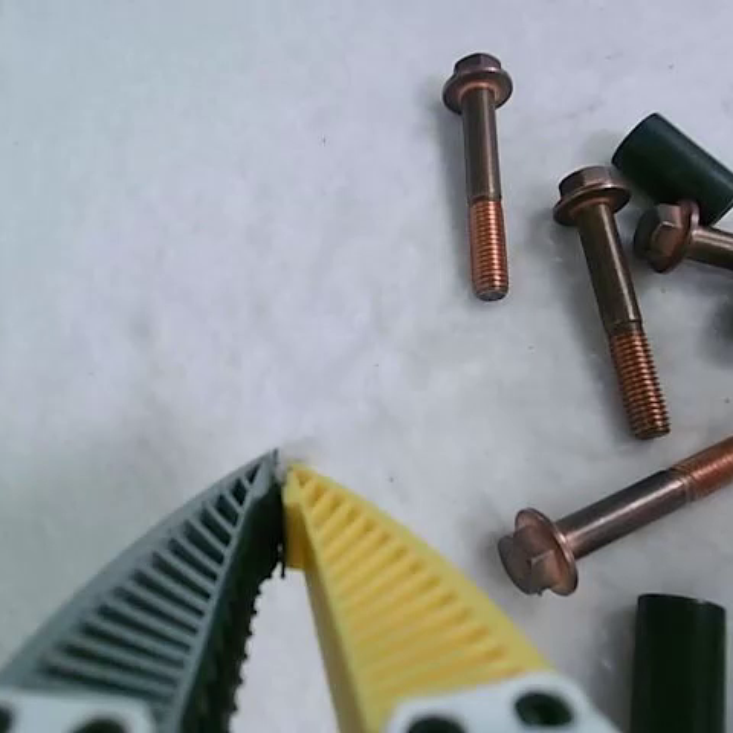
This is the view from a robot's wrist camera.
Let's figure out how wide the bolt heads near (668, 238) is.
0.013 metres

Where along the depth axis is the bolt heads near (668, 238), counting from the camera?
0.176 metres

